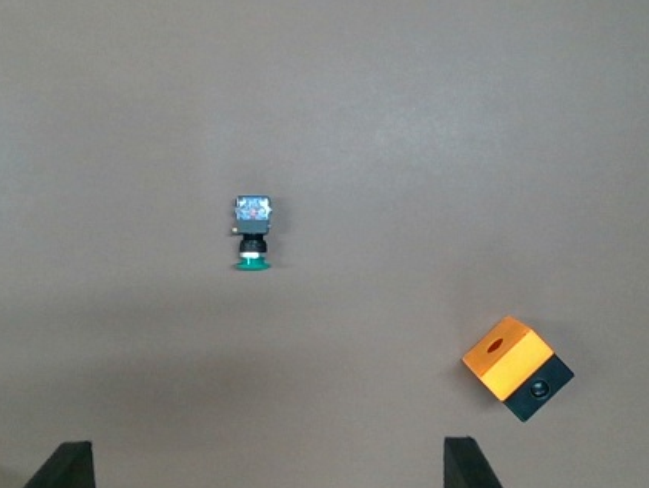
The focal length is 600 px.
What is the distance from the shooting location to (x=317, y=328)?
0.659 meters

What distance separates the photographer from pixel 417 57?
63.4 cm

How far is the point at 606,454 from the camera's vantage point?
0.679 metres

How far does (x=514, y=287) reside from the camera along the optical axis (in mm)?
659

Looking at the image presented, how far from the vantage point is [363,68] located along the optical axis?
0.634 meters

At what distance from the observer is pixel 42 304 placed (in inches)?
25.54

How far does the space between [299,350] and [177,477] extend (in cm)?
20.2

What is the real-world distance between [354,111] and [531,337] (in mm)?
294

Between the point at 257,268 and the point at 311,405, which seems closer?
the point at 257,268

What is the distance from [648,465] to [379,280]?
14.66 inches

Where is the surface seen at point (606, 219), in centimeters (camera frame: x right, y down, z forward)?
(30.8, -2.7, 65.4)

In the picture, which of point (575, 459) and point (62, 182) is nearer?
point (62, 182)

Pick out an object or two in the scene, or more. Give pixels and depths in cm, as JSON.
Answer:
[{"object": "orange cube", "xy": [517, 368], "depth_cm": 59.5}, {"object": "button", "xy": [254, 233], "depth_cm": 62.3}]

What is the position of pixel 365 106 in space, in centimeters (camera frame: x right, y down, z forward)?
(4.4, -14.7, 63.8)

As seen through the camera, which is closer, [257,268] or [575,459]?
[257,268]

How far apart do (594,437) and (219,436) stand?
42.2cm

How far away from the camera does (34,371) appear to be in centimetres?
65.4

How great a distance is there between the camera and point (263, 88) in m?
0.634
